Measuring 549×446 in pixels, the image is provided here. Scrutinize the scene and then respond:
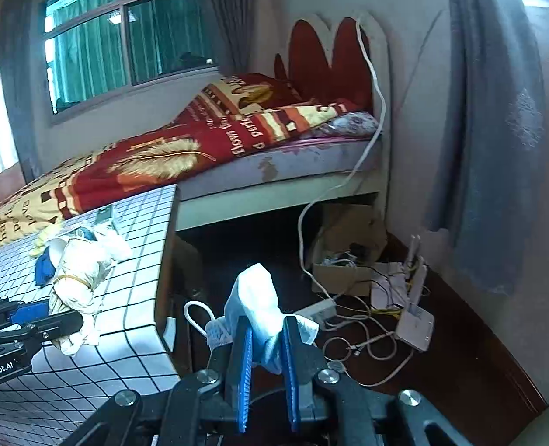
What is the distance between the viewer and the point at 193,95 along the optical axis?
1939 millimetres

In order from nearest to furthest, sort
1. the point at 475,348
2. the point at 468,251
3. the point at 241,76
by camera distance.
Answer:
the point at 468,251 → the point at 475,348 → the point at 241,76

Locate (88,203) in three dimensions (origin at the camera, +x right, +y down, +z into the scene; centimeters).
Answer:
(-56.2, -7.5, 67.3)

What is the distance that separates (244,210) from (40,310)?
73.6cm

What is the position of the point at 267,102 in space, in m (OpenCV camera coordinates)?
(-0.035, -0.682, 1.407)

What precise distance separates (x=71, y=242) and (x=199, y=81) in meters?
2.138

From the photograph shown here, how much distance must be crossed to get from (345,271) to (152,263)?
628 millimetres

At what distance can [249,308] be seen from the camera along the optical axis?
0.112 metres

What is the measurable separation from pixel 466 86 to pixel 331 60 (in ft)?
2.696

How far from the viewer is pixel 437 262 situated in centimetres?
78.4

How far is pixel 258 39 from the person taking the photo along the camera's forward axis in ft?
6.039

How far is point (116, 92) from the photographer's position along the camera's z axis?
1765 mm

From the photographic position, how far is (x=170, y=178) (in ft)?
2.384

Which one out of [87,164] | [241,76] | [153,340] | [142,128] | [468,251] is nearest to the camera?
[153,340]

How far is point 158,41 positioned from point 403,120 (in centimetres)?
213.1

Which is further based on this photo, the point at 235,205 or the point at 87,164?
the point at 87,164

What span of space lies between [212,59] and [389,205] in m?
1.957

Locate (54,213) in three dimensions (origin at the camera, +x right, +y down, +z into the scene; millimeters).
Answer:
(-697, -56, 647)

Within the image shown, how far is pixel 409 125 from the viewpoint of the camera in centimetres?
79.0

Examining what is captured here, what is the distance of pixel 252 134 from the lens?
77.8 centimetres

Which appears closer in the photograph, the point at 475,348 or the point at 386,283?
the point at 475,348

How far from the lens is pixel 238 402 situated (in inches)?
2.45

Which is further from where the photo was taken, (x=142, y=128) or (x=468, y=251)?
(x=142, y=128)
